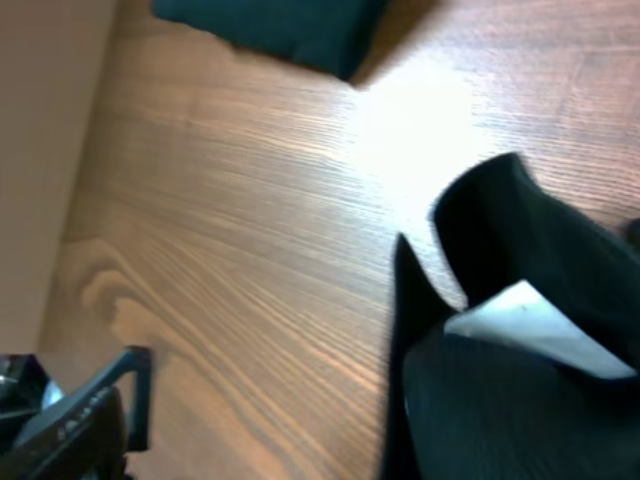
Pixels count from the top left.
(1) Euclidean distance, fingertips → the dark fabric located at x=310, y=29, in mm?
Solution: 311
